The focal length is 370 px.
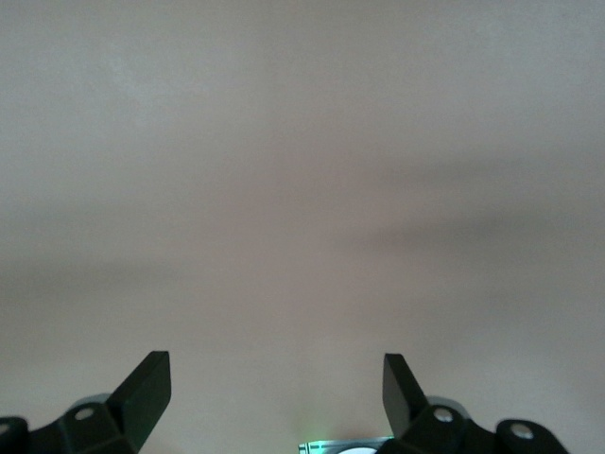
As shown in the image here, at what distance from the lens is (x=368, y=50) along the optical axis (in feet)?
1.55

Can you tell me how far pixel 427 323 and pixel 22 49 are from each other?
69.9 cm

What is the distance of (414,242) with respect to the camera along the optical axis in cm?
55.4

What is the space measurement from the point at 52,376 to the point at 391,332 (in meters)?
0.59

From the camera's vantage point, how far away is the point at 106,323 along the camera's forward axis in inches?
23.41

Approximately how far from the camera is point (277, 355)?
0.62m

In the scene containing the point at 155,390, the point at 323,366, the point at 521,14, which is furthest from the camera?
the point at 323,366

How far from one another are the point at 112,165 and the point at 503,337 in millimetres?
670

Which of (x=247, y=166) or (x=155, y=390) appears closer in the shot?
(x=155, y=390)

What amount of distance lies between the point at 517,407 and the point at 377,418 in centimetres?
25.3

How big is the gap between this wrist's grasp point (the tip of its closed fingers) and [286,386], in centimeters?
52.0

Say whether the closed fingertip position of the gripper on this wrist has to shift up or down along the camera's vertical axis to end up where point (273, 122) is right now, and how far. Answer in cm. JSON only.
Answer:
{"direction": "up", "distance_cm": 20.4}

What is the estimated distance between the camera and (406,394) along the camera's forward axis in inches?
4.58

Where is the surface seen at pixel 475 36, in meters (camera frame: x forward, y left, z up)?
(0.467, -0.220, 0.247)

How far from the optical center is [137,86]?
48.3 centimetres

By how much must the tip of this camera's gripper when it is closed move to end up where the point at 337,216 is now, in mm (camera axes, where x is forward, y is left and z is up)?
(376, -58, 78)

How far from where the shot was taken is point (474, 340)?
0.61 m

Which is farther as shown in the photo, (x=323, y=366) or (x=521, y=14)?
(x=323, y=366)

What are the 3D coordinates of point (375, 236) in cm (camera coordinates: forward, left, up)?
(55.1, -10.6, -1.3)

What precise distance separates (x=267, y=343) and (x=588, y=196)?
54.0cm

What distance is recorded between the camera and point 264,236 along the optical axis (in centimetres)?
55.0

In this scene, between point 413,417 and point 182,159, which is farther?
point 182,159

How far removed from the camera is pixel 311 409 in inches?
25.67

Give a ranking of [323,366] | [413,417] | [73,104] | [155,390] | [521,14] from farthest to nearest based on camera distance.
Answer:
[323,366]
[73,104]
[521,14]
[155,390]
[413,417]

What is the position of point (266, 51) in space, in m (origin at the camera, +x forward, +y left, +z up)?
(0.471, 0.050, 0.229)

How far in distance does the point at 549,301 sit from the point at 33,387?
0.89m

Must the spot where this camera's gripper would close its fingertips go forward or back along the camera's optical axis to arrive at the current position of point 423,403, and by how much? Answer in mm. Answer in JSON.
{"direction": "back", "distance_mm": 50}
